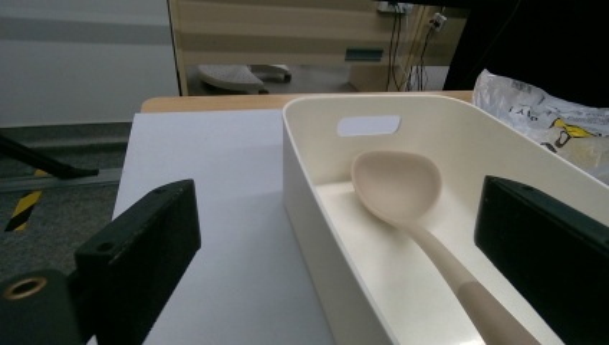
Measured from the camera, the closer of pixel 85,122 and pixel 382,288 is pixel 382,288.
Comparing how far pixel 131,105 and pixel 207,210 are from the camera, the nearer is pixel 207,210.
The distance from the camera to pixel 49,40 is 111.8 centimetres.
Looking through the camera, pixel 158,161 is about 32.8 centimetres away.
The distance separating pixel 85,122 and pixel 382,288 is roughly 151.4 centimetres.
